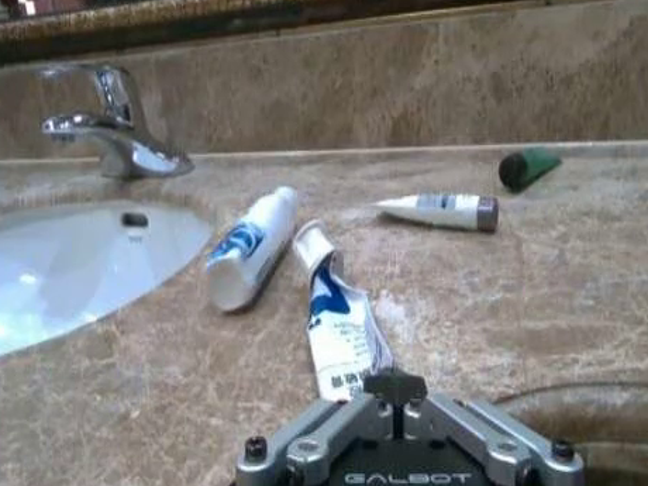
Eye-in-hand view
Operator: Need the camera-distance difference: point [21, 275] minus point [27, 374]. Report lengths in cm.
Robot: Around 23.8 cm deeper.
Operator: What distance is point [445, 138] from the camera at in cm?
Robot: It's roughly 58.1 cm from the lens.
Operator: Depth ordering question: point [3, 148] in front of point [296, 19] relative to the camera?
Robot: No
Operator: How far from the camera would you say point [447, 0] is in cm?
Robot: The camera is 53.9 cm from point [447, 0].
